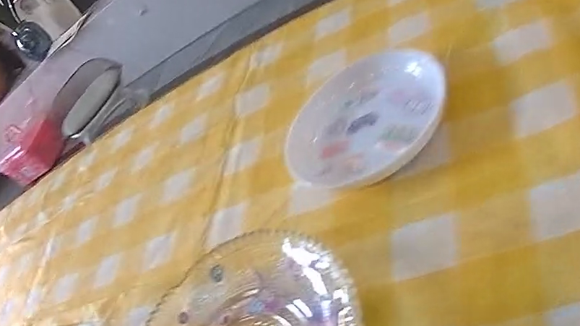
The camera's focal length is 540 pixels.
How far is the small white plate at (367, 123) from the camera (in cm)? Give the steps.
Actual size ≈ 9.5 cm
Edge pixels: (290, 171), (444, 73)
Apparent size = √((444 - 290)² + (171 - 73)²) = 183 px
Distance from the camera = focal length · actual size / apparent size = 540 · 9.5 / 183 = 28.0 cm
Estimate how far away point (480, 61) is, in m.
0.27
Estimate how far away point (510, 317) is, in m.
0.19
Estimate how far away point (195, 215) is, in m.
0.34
